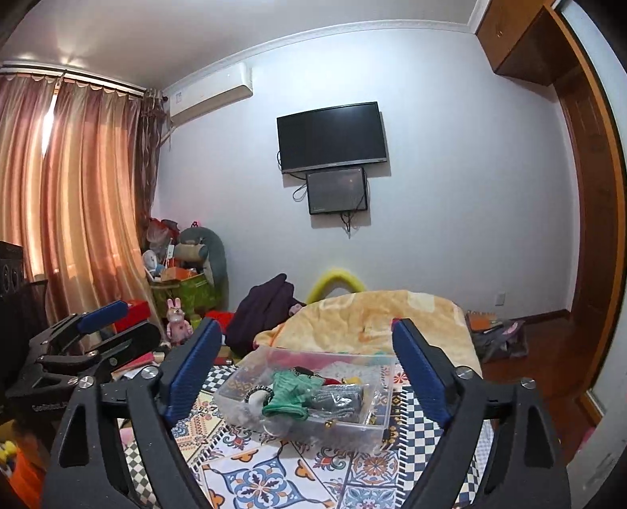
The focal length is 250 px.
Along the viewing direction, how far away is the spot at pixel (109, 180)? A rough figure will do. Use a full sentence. The spot at pixel (109, 180) has a depth from the camera of 141 cm.
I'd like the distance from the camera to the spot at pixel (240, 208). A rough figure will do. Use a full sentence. From the viewpoint of this photo, the spot at pixel (240, 208) is 186 cm away.
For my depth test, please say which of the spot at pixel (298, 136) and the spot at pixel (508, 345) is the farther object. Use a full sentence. Between the spot at pixel (298, 136) and the spot at pixel (508, 345), the object deeper in the scene is the spot at pixel (298, 136).
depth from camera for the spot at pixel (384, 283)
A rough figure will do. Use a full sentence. In this image, the depth of the spot at pixel (384, 283) is roughly 170 cm.
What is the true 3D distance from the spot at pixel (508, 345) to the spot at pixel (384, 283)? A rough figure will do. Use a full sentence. As the crow flies, the spot at pixel (508, 345) to the spot at pixel (384, 283) is 101 cm.
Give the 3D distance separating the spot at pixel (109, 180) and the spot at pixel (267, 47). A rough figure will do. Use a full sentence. Taking depth into account, the spot at pixel (109, 180) and the spot at pixel (267, 47) are 170 cm apart.
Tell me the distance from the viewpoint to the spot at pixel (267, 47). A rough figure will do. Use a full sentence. From the lens, the spot at pixel (267, 47) is about 153 cm away.
